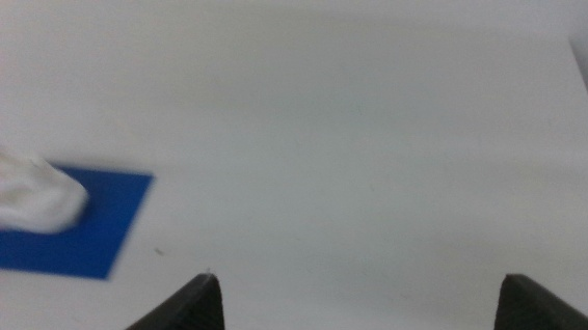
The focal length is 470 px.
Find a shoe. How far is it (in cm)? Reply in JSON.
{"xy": [37, 197], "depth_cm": 35.0}
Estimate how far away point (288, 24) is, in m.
0.592
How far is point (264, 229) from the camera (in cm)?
37.2
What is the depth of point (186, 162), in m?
0.421
